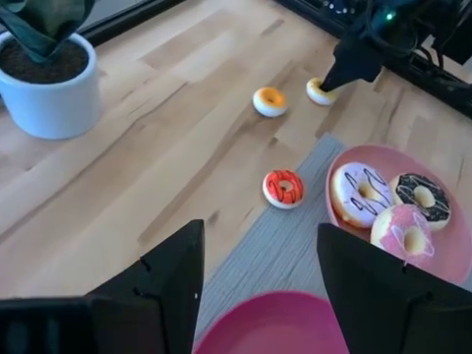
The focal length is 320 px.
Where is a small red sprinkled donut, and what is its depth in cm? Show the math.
Position in the image: (283, 185)
Opposite edges: (263, 189), (304, 189)
Size in pixels = 304 - 263 = 41 px
Physical size ≈ 5.7 cm
Distance = focal length · physical size / size in pixels = 320 · 5.7 / 41 = 44.5 cm
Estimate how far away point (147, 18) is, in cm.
59.9
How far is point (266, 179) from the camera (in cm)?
42.4
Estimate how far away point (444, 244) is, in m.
0.425
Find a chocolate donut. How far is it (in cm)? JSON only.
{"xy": [416, 191], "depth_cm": 44.2}
